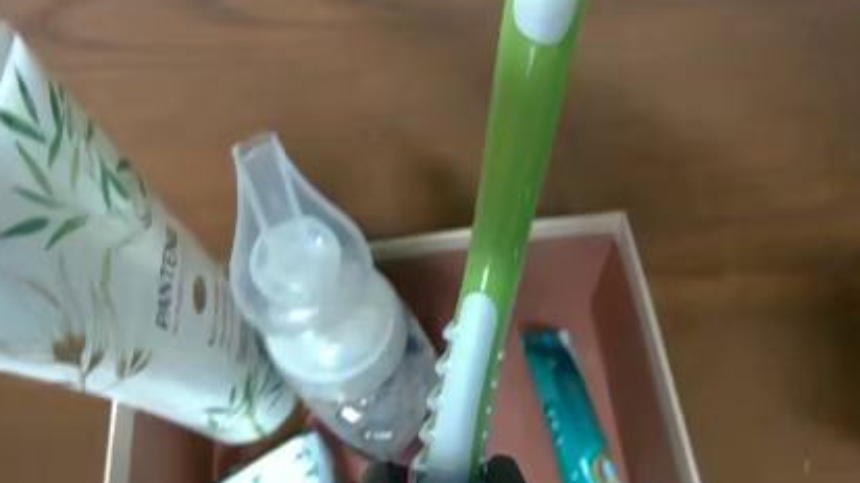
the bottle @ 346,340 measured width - 3.2 cm
